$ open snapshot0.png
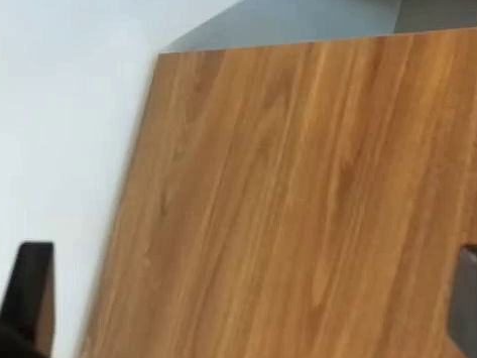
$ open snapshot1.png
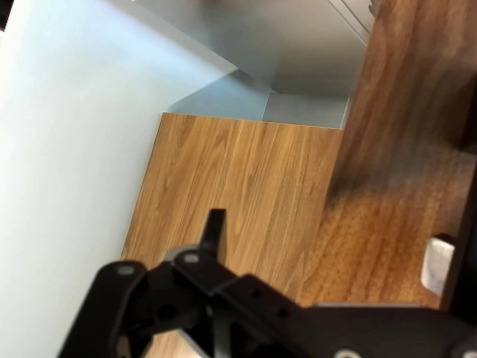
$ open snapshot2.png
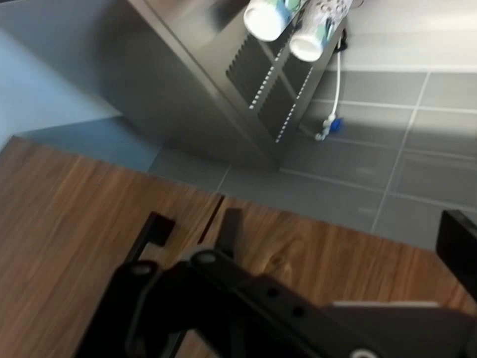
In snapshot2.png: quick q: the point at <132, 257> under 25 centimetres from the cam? nope
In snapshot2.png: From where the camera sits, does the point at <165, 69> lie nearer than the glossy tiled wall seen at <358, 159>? yep
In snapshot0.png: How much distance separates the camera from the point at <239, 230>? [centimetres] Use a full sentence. Relative to the camera, the point at <239, 230> sits at a depth of 64.5 centimetres.
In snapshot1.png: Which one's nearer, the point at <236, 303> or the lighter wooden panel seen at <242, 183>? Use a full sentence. The point at <236, 303> and the lighter wooden panel seen at <242, 183> differ in depth, and the closer of them is the point at <236, 303>.
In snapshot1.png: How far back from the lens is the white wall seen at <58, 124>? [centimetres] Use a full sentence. The z-distance from the camera to the white wall seen at <58, 124> is 75.4 centimetres.
